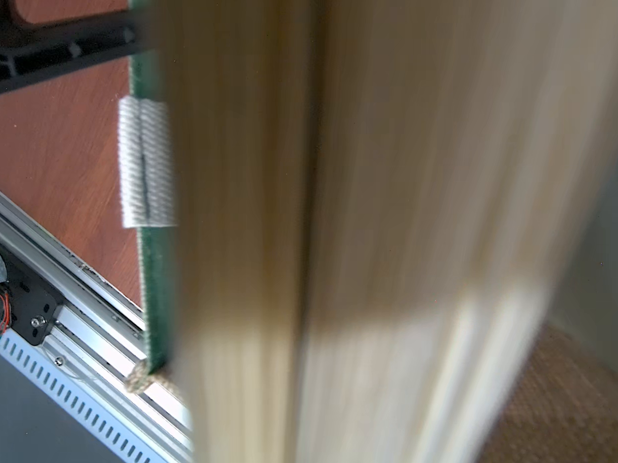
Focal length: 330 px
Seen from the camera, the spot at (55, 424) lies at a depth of 40 centimetres.
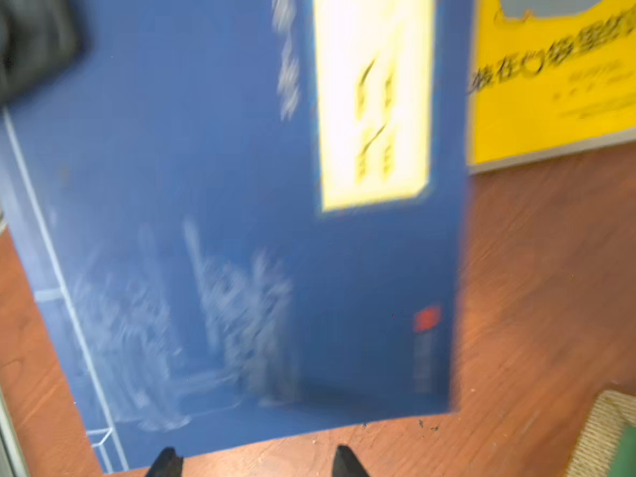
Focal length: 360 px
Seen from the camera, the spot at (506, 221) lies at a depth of 26 centimetres.
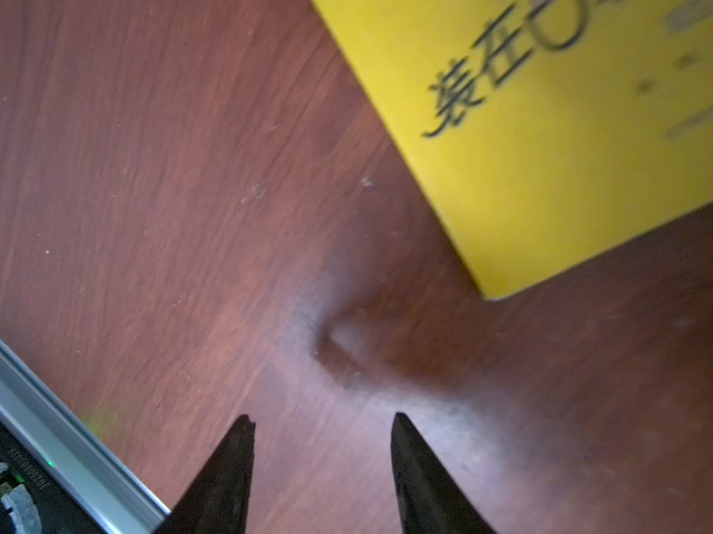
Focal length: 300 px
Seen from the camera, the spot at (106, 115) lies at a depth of 12 centimetres.
